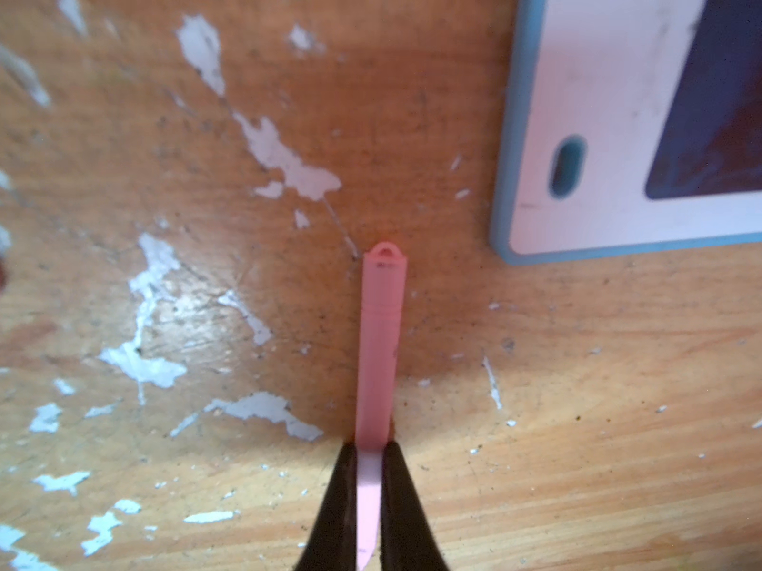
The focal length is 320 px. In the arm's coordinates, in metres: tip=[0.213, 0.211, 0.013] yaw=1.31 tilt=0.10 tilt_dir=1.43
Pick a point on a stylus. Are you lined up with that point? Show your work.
Stylus: pixel (381, 347)
Going straight down, the gripper lands at: (374, 462)
Gap right in the image ≈ 0.001 m
Gap up in the image ≈ 0.041 m
Image right, in the arm's axes = (cos(yaw), sin(yaw)) = (cos(1.31), sin(1.31)) = (0.258, 0.966)
Image up, in the arm's axes = (-sin(yaw), cos(yaw)) = (-0.966, 0.258)
Move = gap right * image right + gap up * image up = 0.001 * (0.258, 0.966) + 0.041 * (-0.966, 0.258) = (-0.039, 0.012) m
Target = tip + move = (0.213, 0.211) + (-0.039, 0.012) = (0.174, 0.223) m
Length of the move = sqrt((-0.039)^2 + 0.012^2) = 0.041 m
Lined up (within 0.02 m)? 0.041 >= 0.02, so no
